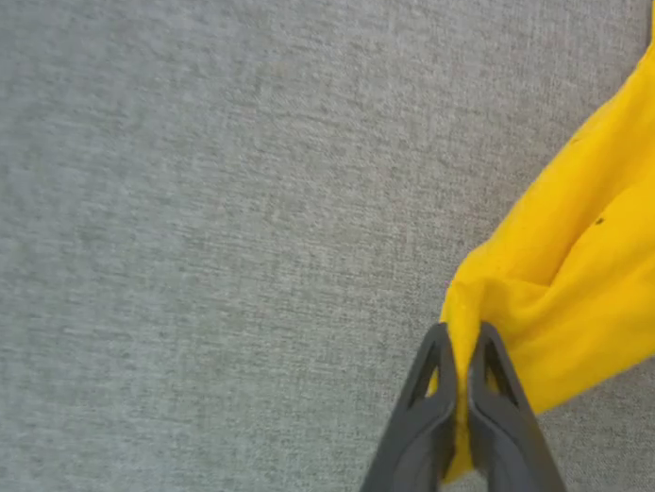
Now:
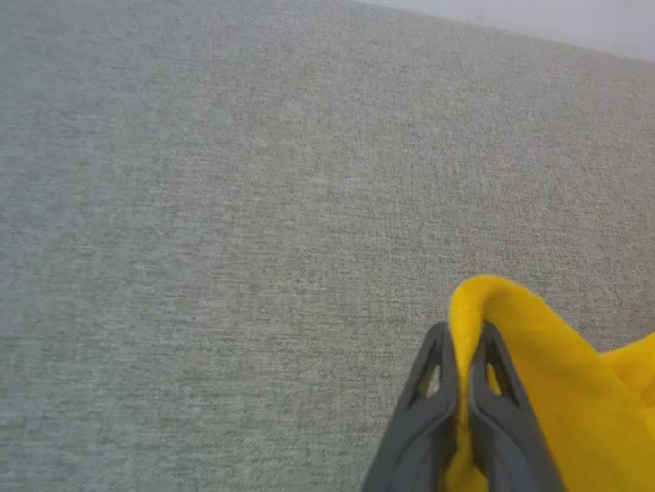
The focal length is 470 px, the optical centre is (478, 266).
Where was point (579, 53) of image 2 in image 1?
out of view
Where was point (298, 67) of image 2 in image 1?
out of view
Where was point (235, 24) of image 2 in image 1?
out of view
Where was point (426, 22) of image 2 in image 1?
out of view
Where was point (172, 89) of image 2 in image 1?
out of view
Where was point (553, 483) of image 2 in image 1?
on the gripper
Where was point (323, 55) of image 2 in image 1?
out of view
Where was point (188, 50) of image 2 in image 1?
out of view
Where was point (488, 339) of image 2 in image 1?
on the gripper
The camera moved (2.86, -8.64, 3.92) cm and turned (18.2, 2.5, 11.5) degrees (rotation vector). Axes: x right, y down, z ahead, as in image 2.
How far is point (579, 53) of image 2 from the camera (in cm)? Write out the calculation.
In image 1: out of view, so can't triangulate
Depth by eye ≈ 33.1 cm
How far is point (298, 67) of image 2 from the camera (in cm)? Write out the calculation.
In image 1: out of view, so can't triangulate
Depth by eye ≈ 23.9 cm
